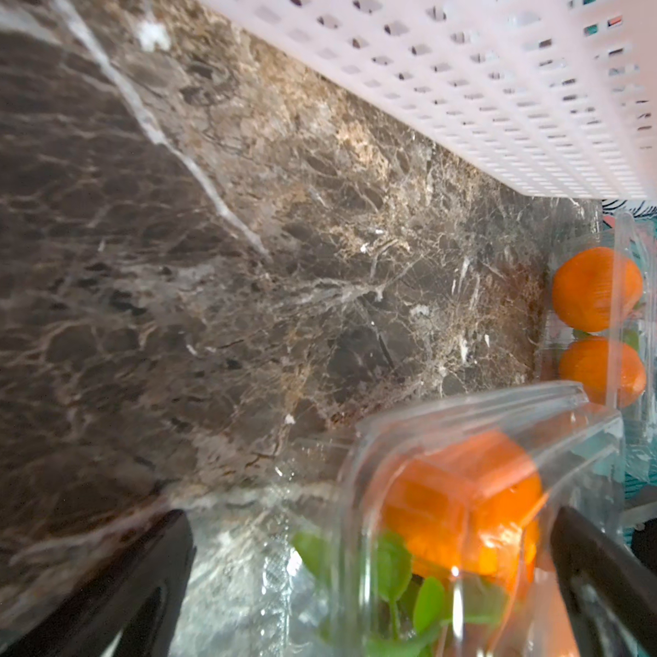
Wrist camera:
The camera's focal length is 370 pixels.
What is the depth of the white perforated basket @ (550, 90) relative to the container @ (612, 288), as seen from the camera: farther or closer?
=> closer
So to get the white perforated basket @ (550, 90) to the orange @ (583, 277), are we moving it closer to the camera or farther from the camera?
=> farther
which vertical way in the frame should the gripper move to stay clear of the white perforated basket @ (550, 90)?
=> down
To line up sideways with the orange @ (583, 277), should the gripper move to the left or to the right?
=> right
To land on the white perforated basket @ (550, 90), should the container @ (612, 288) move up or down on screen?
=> up
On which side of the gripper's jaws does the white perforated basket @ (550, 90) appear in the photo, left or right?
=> right
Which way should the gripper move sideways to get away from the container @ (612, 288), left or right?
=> left
